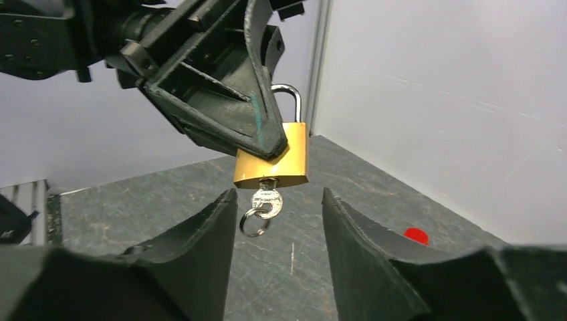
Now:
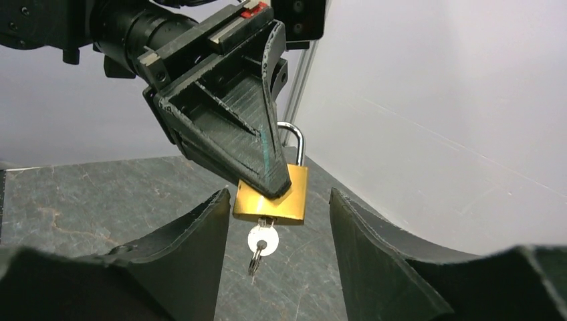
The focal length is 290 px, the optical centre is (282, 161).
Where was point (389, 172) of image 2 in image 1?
[421, 146]
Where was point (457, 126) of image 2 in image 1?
[488, 86]
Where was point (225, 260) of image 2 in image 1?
[263, 253]
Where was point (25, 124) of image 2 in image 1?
[70, 151]
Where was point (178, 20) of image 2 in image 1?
moved
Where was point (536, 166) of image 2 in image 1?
out of view
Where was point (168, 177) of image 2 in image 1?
[201, 182]
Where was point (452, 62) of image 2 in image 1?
[474, 18]
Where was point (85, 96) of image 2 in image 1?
[116, 117]
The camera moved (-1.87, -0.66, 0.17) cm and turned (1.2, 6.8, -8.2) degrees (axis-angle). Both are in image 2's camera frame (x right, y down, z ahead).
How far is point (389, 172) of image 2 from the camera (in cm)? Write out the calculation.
Match in image 1: (421, 146)
Lens distortion: small
Without the rotation = (421, 146) rotated by (-1.2, -6.8, 8.2) degrees = (381, 169)
Parallax in x = 381 − 389 = -8 px, too small to triangulate
Estimated depth ≈ 71.7 cm
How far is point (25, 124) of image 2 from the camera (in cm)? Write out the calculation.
Match in image 1: (70, 151)
Lens distortion: small
Without the rotation = (70, 151) rotated by (-1.2, -6.8, 8.2) degrees = (16, 121)
Parallax in x = 16 − 25 = -9 px, too small to triangulate
Estimated depth ≈ 55.9 cm
